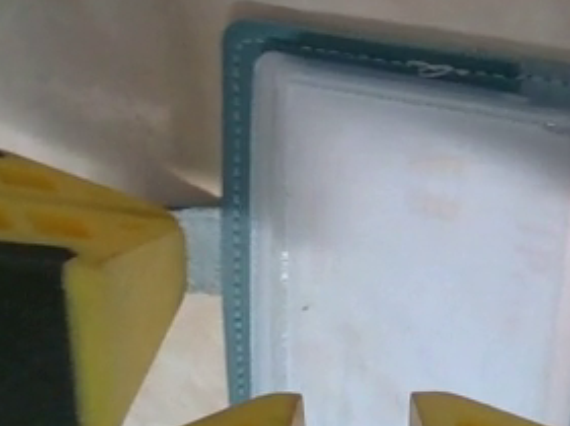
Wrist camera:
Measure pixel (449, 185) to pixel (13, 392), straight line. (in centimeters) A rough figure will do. 7 centimeters
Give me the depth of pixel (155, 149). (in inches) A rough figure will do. 7 inches
